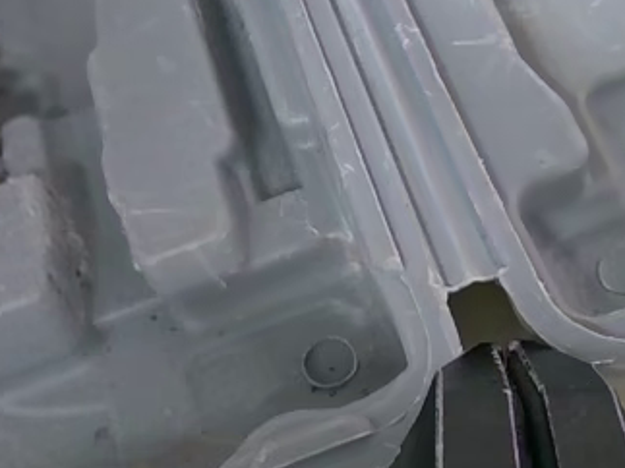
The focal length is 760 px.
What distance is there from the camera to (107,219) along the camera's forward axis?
0.419 feet

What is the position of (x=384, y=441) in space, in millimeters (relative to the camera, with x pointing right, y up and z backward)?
(9, -25, -90)

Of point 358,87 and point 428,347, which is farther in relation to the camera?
point 358,87

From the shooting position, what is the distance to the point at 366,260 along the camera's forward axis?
105 mm

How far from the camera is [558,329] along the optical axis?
0.090 metres

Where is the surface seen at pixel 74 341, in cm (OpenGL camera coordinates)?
(-3.6, -1.7, -12.1)

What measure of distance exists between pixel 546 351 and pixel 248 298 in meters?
0.050

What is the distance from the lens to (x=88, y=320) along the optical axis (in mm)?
123

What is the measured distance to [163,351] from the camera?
0.390ft

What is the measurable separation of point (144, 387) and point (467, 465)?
65 millimetres

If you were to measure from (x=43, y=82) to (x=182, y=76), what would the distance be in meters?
0.031

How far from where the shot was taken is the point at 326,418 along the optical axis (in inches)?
3.73

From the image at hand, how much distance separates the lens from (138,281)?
0.123m

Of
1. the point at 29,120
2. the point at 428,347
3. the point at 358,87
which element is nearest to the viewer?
the point at 428,347

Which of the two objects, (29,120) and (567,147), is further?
(29,120)

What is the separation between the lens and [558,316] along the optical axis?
9.1cm

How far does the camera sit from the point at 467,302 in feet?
0.325

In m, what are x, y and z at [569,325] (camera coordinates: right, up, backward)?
(0.032, -0.011, -0.090)

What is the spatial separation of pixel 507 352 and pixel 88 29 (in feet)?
0.336

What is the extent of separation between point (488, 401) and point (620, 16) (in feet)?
0.257

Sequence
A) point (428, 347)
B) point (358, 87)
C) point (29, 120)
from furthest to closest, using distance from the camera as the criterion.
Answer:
point (29, 120) > point (358, 87) > point (428, 347)

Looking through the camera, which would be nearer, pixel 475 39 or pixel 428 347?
pixel 428 347
